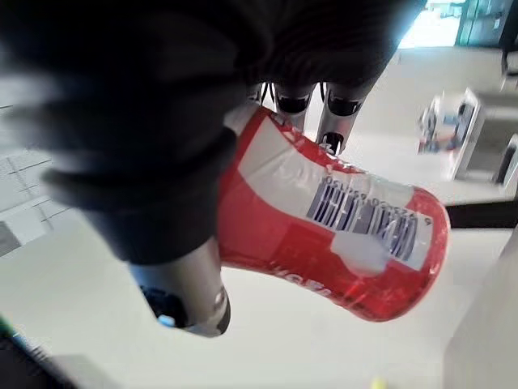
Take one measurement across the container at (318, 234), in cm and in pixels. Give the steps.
Actual size ≈ 5.0 cm
Edges: (299, 284), (346, 163)
Apparent size = √((346 - 299)² + (284 - 163)²) = 130 px
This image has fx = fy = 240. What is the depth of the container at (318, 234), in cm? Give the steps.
Distance = focal length × actual size / apparent size = 240 × 5.0 / 130 = 9.2 cm
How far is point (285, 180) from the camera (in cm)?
8.5
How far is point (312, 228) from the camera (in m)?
0.085
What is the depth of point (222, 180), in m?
0.081
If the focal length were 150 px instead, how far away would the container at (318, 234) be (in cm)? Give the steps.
Distance = focal length × actual size / apparent size = 150 × 5.0 / 130 = 5.8 cm
